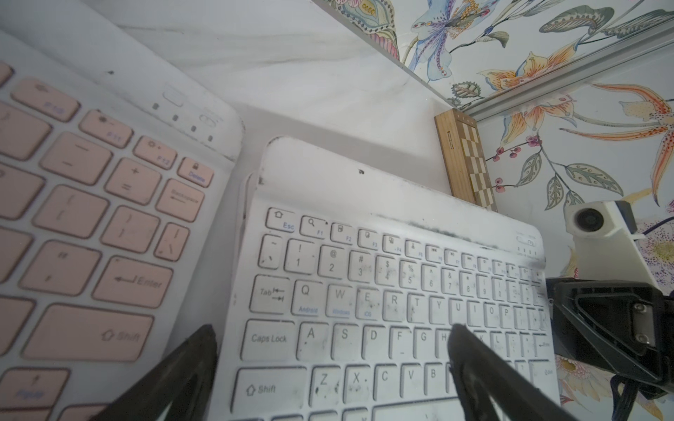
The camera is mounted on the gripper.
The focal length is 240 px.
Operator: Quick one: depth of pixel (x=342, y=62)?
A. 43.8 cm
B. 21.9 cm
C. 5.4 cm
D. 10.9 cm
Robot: B. 21.9 cm
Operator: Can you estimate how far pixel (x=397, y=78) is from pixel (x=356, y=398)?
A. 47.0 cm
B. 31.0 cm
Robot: B. 31.0 cm
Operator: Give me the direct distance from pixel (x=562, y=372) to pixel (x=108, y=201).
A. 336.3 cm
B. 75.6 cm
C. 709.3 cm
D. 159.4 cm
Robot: B. 75.6 cm
